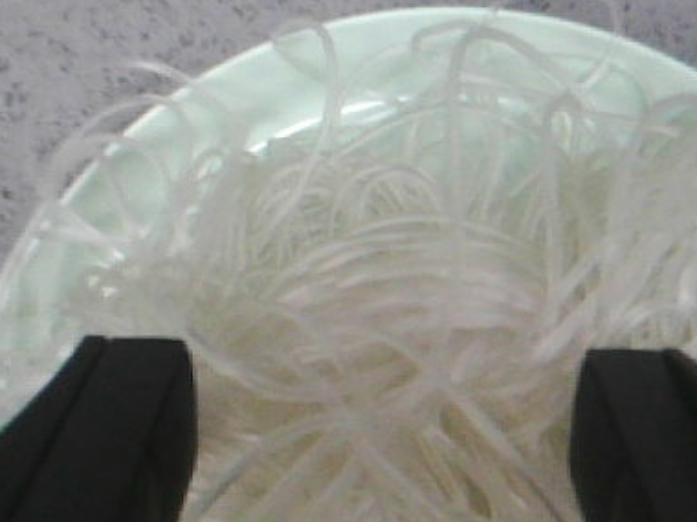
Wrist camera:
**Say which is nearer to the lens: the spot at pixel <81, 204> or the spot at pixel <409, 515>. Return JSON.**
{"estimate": "spot at pixel <409, 515>"}

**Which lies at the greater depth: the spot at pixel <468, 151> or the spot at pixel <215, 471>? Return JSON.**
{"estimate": "spot at pixel <468, 151>"}

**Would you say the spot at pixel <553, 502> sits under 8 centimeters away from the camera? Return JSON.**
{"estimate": false}

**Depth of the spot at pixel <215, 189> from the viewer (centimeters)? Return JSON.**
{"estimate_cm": 18.8}

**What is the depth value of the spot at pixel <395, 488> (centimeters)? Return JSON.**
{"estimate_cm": 14.9}

